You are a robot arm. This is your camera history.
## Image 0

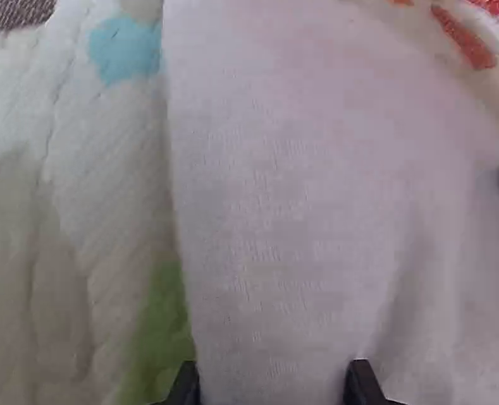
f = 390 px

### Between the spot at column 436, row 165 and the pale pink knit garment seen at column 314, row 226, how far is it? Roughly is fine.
around 10 centimeters

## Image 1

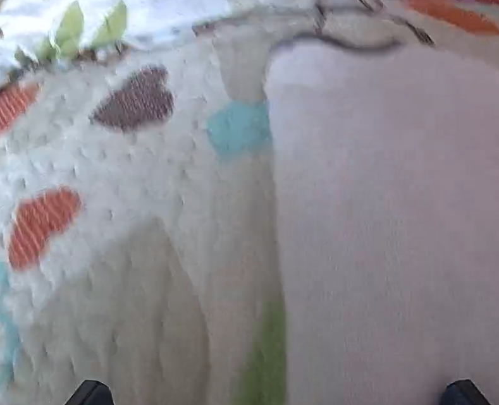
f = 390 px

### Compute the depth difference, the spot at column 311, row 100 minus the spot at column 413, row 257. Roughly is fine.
around 7 centimeters

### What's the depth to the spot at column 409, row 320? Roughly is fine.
around 12 centimeters

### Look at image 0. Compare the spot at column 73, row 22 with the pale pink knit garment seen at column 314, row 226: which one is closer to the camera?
the pale pink knit garment seen at column 314, row 226

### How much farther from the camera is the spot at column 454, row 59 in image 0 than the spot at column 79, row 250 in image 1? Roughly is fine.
10 centimeters

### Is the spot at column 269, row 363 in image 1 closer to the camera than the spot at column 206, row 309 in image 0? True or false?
false

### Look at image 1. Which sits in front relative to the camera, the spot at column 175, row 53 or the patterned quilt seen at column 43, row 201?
the patterned quilt seen at column 43, row 201

